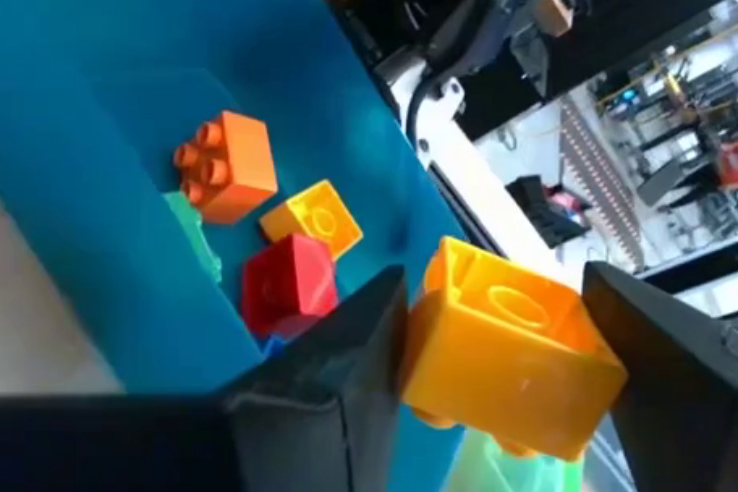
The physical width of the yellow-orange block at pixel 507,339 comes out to 0.036 m.
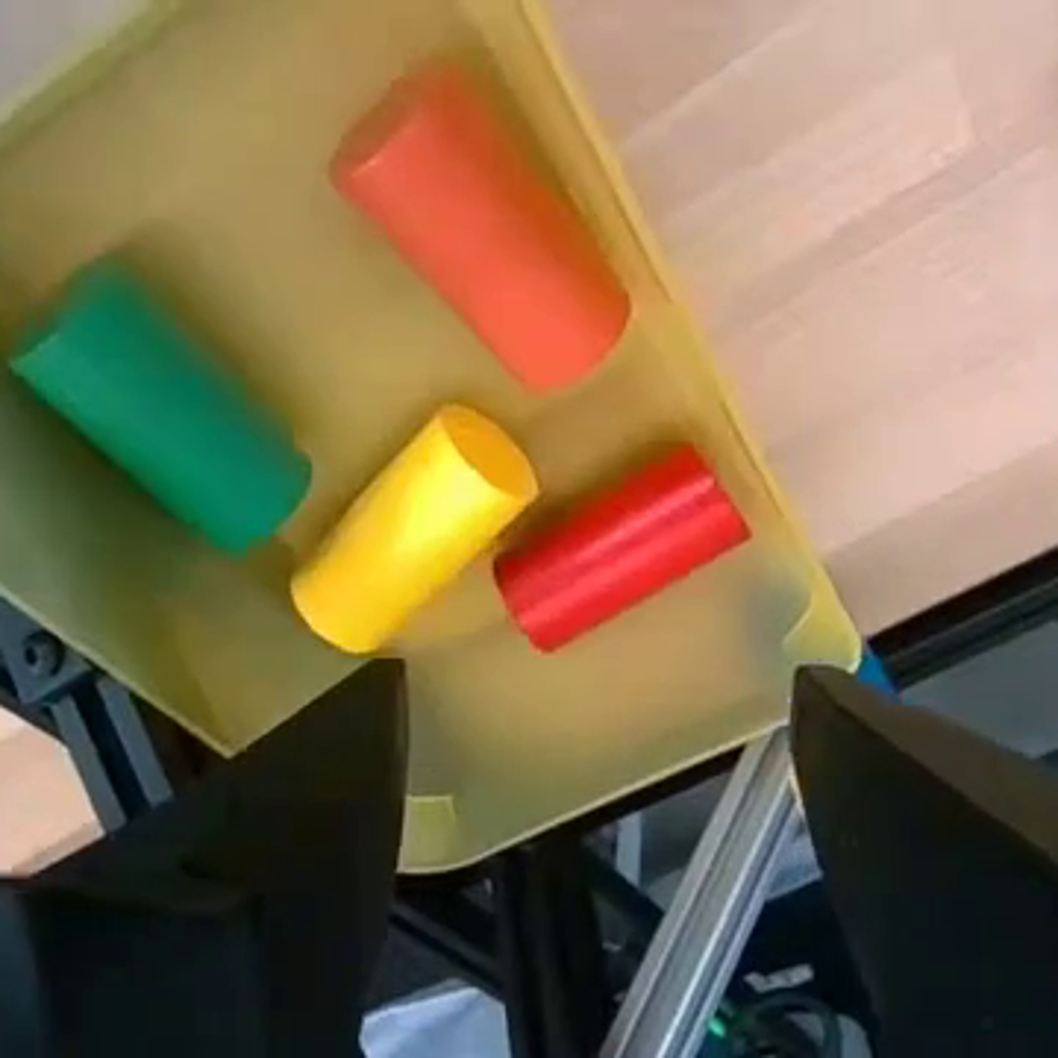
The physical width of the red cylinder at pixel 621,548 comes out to 0.028 m.
